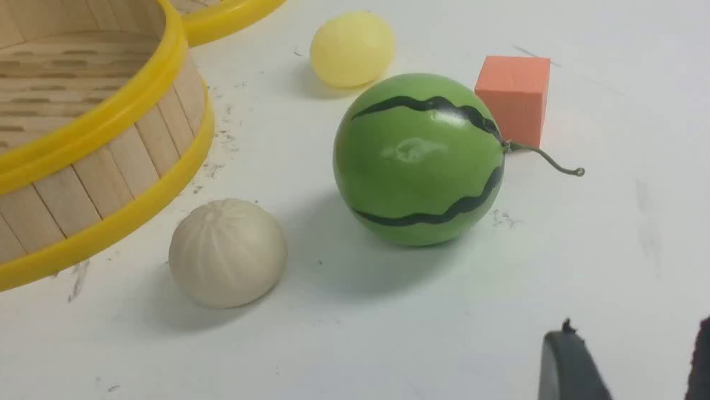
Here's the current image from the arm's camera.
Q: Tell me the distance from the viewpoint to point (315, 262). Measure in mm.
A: roughly 307 millimetres
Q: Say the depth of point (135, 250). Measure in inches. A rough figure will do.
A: roughly 13 inches
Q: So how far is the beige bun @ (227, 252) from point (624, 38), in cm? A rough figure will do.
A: roughly 29 centimetres
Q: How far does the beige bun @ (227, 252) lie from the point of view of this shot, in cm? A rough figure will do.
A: roughly 27 centimetres
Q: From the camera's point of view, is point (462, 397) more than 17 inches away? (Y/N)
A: N
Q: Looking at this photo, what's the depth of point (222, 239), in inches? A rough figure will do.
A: roughly 11 inches
